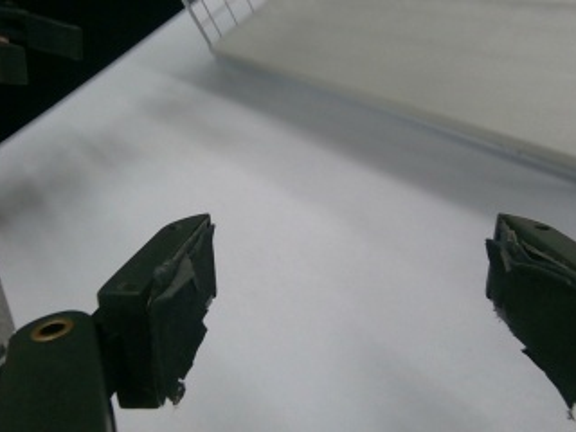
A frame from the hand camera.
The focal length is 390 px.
Q1. Tell me if the spot at 20,252 is nearer to the camera than 18 cm.
A1. no

Q2. farther from camera: the spot at 551,378 or the spot at 159,191?
A2. spot at 159,191

Q3. Distance of the spot at 126,222 from the lens? [centimeters] Number only.
A3. 32.7

Q4. What's the camera depth reading for the spot at 360,117? [centimeters] Number only.
A4. 29.3

Q5. I want to know how far the spot at 63,249 is from the camera. [centimeters] Number only.
A5. 33.6

